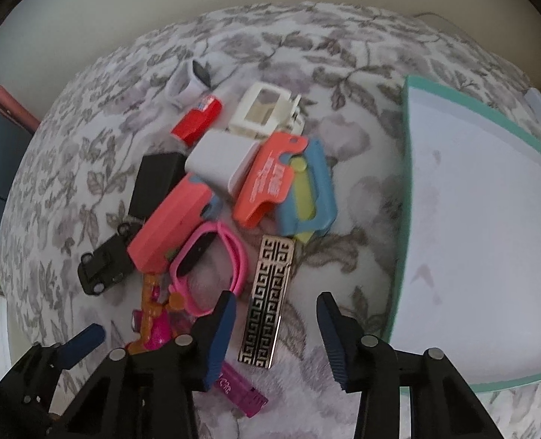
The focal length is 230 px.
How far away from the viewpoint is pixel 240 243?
0.144 metres

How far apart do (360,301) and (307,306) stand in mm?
34

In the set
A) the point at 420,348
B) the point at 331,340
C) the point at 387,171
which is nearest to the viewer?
the point at 331,340

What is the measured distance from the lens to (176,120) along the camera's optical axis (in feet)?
0.694

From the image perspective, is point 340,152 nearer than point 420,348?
No

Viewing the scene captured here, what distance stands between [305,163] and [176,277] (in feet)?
0.374

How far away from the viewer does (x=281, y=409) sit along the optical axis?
11.5 centimetres

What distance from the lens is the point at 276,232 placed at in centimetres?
15.5

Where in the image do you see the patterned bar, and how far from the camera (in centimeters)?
(268,302), 12.7 centimeters

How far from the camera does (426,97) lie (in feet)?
0.503

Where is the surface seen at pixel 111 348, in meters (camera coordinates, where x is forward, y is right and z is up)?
(0.148, -0.146, -0.114)

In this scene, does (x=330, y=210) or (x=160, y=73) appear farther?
(x=160, y=73)

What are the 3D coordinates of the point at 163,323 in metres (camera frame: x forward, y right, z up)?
(0.128, -0.070, -0.067)

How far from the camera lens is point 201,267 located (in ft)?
0.515

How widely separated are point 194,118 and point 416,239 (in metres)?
0.199

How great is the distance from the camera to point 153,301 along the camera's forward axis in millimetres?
130

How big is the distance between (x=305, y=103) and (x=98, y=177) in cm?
24.1

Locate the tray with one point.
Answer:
(476, 234)

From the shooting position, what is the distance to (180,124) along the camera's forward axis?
18.2 centimetres
